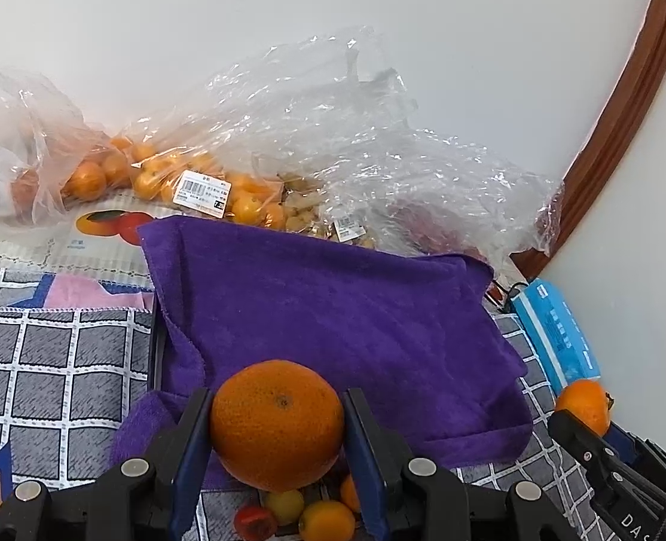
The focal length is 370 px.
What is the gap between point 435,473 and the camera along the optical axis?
0.071 m

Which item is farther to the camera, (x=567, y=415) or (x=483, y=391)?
(x=483, y=391)

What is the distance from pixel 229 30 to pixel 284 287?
0.284m

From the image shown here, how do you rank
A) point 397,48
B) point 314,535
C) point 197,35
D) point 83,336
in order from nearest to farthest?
point 314,535 < point 83,336 < point 197,35 < point 397,48

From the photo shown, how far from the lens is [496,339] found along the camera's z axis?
36.1 cm

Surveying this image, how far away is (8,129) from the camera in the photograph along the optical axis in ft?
0.532

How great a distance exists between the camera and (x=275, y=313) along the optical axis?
30.0cm

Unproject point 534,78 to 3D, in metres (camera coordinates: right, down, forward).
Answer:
(0.321, -0.299, 0.451)

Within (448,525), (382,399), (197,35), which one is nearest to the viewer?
(448,525)

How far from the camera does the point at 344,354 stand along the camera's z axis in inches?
11.78

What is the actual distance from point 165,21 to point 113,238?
24.0cm

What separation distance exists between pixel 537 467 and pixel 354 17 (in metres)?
0.514

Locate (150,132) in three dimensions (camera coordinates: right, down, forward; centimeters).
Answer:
(-18.1, -14.7, 32.6)

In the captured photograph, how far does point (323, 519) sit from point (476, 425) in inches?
7.39

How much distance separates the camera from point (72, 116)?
234 mm

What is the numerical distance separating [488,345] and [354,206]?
20.2 cm

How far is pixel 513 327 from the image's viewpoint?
438mm

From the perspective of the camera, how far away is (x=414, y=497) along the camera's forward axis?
6.8cm

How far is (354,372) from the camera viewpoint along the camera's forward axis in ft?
0.952

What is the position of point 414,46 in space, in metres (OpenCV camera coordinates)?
(0.111, -0.278, 0.390)

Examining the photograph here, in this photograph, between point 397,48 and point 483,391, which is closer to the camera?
point 483,391

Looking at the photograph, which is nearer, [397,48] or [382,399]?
[382,399]

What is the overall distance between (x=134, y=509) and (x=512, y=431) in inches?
12.24
